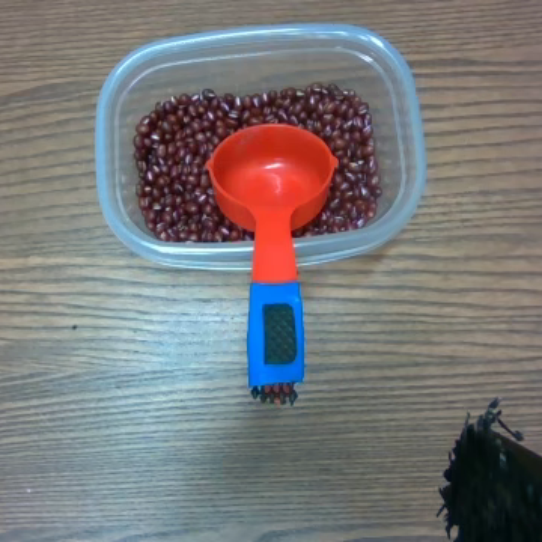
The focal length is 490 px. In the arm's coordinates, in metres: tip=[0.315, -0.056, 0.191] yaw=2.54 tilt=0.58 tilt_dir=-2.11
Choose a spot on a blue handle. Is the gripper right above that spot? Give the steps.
Blue handle: pixel (274, 339)
Where the gripper would land: (233, 377)
Gap right in the picture ~ 0.018 m
Gap up in the picture ~ 0.021 m
Picture right, in the arm's axes = (cos(yaw), sin(yaw)) = (cos(2.54), sin(2.54)) = (-0.824, 0.566)
Picture up, in the arm's axes = (-sin(yaw), cos(yaw)) = (-0.566, -0.824)
Move = gap right * picture right + gap up * picture up = 0.018 * (-0.824, 0.566) + 0.021 * (-0.566, -0.824) = (-0.027, -0.007) m
Target = tip + move = (0.315, -0.056) + (-0.027, -0.007) = (0.288, -0.063) m
Distance to move = sqrt((-0.027)**2 + (-0.007)**2) = 0.028 m
Lined up (within 0.02 m)? 0.028 >= 0.02, so no
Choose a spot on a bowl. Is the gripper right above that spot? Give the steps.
Bowl: pixel (258, 59)
Where the gripper would land: (233, 377)
Gap right in the picture ~ 0.014 m
Gap up in the picture ~ 0.166 m
Picture right, in the arm's axes = (cos(yaw), sin(yaw)) = (cos(2.54), sin(2.54)) = (-0.824, 0.566)
Picture up, in the arm's axes = (-sin(yaw), cos(yaw)) = (-0.566, -0.824)
Move = gap right * picture right + gap up * picture up = 0.014 * (-0.824, 0.566) + 0.166 * (-0.566, -0.824) = (-0.105, -0.129) m
Target = tip + move = (0.315, -0.056) + (-0.105, -0.129) = (0.210, -0.185) m
Distance to move = sqrt((-0.105)**2 + (-0.129)**2) = 0.166 m
Lined up (within 0.02 m)? 0.166 >= 0.02, so no
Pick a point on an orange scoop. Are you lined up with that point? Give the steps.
Orange scoop: pixel (271, 164)
Where the gripper would land: (233, 377)
Gap right in the picture ~ 0.023 m
Gap up in the picture ~ 0.122 m
Picture right, in the arm's axes = (cos(yaw), sin(yaw)) = (cos(2.54), sin(2.54)) = (-0.824, 0.566)
Picture up, in the arm's axes = (-sin(yaw), cos(yaw)) = (-0.566, -0.824)
Move = gap right * picture right + gap up * picture up = 0.023 * (-0.824, 0.566) + 0.122 * (-0.566, -0.824) = (-0.088, -0.088) m
Target = tip + move = (0.315, -0.056) + (-0.088, -0.088) = (0.227, -0.144) m
Distance to move = sqrt((-0.088)**2 + (-0.088)**2) = 0.124 m
Lined up (within 0.02 m)? 0.124 >= 0.02, so no
